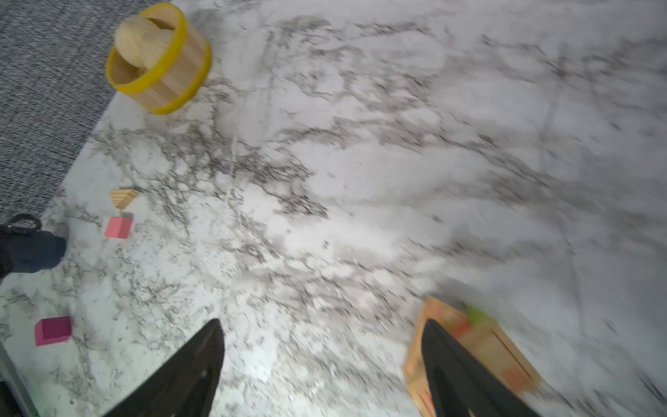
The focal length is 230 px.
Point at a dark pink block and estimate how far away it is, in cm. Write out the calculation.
Pixel: (53, 330)
Edges: (51, 318), (54, 343)
Apparent size = √((54 − 51)² + (343 − 318)²) = 25 px
Actual size ≈ 3.3 cm
Distance from the camera = focal length × actual size / apparent size = 230 × 3.3 / 25 = 30.4 cm
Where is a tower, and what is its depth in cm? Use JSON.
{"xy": [497, 343], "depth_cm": 12.2}
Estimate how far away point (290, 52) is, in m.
0.359
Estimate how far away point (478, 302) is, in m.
0.200
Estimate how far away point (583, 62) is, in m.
0.226
